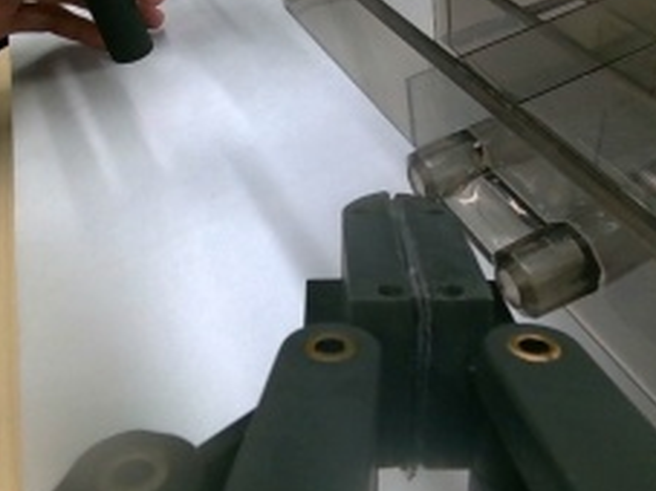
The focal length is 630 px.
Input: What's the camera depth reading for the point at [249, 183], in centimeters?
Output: Close to 24.5 centimeters.
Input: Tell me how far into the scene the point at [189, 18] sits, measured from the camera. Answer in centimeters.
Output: That's 35.0 centimeters.
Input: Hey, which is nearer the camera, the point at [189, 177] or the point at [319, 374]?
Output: It's the point at [319, 374].
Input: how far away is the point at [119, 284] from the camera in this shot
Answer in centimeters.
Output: About 22.3 centimeters.
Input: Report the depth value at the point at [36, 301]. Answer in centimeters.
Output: Roughly 22.6 centimeters.
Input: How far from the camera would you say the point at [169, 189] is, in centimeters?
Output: I'd estimate 25.3 centimeters.
